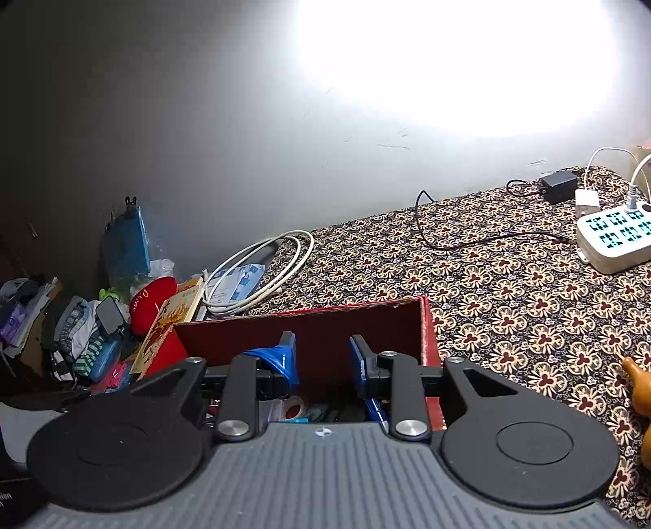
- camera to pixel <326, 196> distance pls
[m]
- 0.617 m
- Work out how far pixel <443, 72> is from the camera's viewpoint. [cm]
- 41.8 cm
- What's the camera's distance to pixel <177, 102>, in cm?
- 54.9 cm
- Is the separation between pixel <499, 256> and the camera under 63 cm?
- Yes
